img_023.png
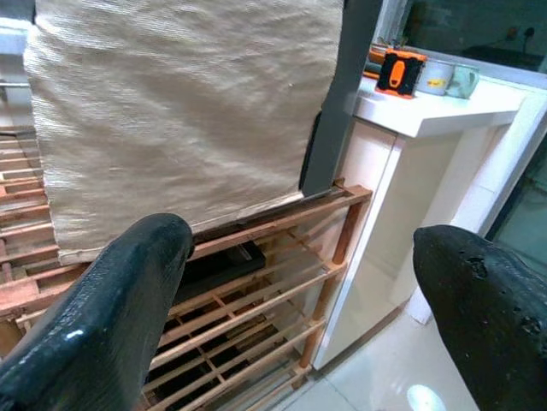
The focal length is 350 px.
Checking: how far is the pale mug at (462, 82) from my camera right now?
878 millimeters

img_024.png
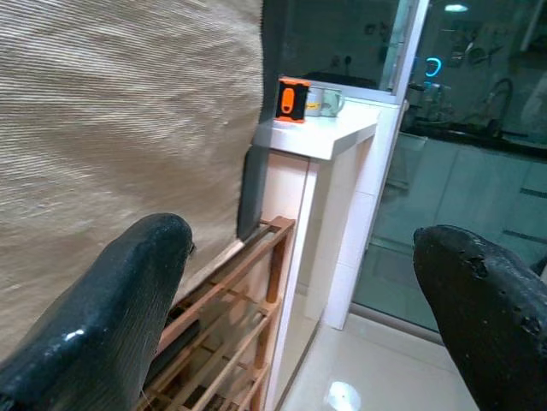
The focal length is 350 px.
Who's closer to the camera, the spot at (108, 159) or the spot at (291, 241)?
the spot at (108, 159)

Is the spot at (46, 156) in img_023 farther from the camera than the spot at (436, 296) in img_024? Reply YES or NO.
YES

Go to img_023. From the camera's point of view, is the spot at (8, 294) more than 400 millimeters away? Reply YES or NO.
NO

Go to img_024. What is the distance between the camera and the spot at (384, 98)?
1002 millimeters

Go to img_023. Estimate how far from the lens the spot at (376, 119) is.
616 millimeters

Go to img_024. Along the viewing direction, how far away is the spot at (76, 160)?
204 millimeters

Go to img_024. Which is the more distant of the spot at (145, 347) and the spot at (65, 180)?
the spot at (65, 180)

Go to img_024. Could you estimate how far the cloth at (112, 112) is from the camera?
215 millimeters

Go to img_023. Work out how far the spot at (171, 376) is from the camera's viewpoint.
631 millimeters

